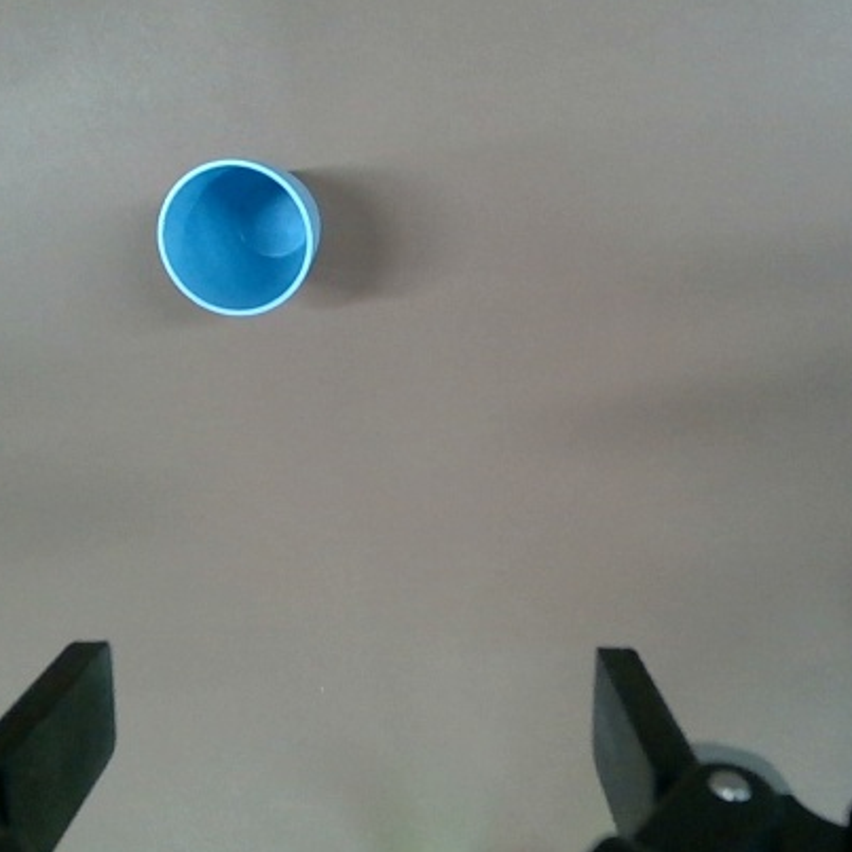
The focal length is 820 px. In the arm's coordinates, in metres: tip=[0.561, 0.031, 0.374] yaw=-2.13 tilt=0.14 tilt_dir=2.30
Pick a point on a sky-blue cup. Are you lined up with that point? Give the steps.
Sky-blue cup: pixel (237, 227)
Going straight down, the gripper lands at: (415, 318)
Offset right in the image ≈ -0.110 m
Offset up in the image ≈ 0.060 m
Image right, in the arm's axes = (cos(yaw), sin(yaw)) = (cos(-2.13), sin(-2.13)) = (-0.531, -0.848)
Image up, in the arm's axes = (-sin(yaw), cos(yaw)) = (0.848, -0.531)
Move = offset right × image right + offset up × image up = -0.110 × (-0.531, -0.848) + 0.060 × (0.848, -0.531) = (0.109, 0.061) m
Target = tip + move = (0.561, 0.031) + (0.109, 0.061) = (0.670, 0.092) m
Distance to move = √(0.109² + 0.061²) = 0.125 m
Lined up (within 0.02 m)? 0.125 ≥ 0.02, so no
